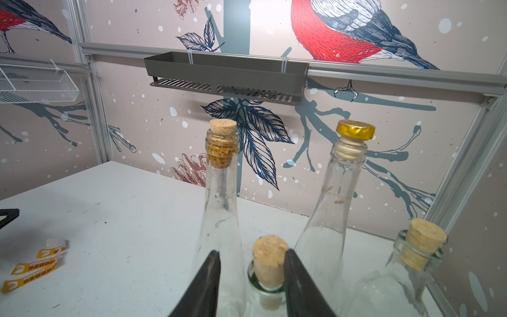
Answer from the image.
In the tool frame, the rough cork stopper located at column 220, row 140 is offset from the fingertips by 26 mm left, 36 mm up and 68 mm forward.
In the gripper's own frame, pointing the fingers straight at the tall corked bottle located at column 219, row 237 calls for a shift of 32 mm left and 49 mm down.
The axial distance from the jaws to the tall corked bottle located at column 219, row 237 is 55 mm.
